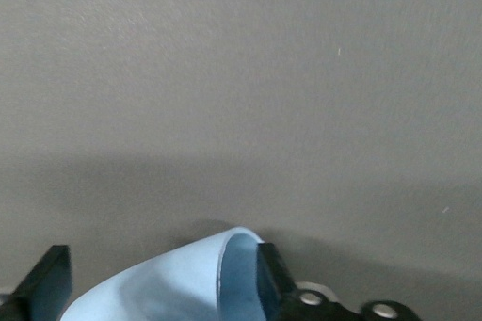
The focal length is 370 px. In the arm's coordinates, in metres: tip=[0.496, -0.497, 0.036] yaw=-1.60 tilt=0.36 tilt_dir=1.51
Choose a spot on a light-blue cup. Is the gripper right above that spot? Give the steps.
Light-blue cup: at (156, 310)
Spot straight below the gripper: (164, 271)
Offset right in the picture ≈ 0.005 m (as if seen from straight overhead; perspective puts the point's pixel left of the landing spot)
Offset up in the picture ≈ -0.007 m
Picture right, in the arm's axes = (cos(yaw), sin(yaw)) = (cos(-1.60), sin(-1.60)) = (-0.029, -1.000)
Picture up, in the arm's axes = (-sin(yaw), cos(yaw)) = (1.000, -0.029)
Move = offset right × picture right + offset up × picture up = 0.005 × (-0.029, -1.000) + (-0.007) × (1.000, -0.029) = (-0.007, -0.005) m
Goal = tip + move = (0.496, -0.497) + (-0.007, -0.005) = (0.489, -0.502) m
Distance to move = √((-0.007)² + (-0.005)²) = 0.009 m
Lined up (within 0.02 m)? 0.009 < 0.02, so yes
